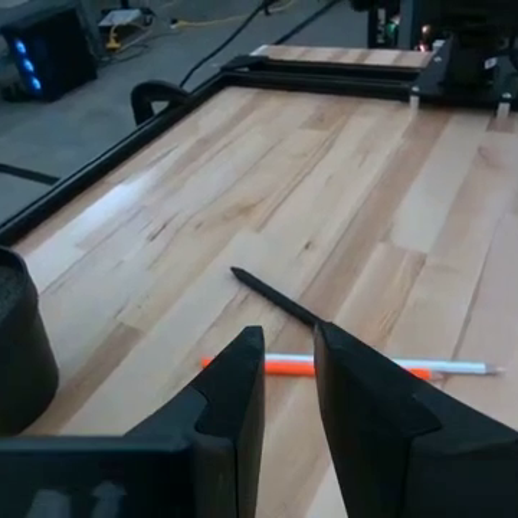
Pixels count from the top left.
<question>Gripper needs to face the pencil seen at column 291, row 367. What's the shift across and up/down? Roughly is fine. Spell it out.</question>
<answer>Right: two centimetres, down: thirteen centimetres</answer>
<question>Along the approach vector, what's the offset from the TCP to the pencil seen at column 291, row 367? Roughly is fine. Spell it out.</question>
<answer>Nineteen centimetres</answer>
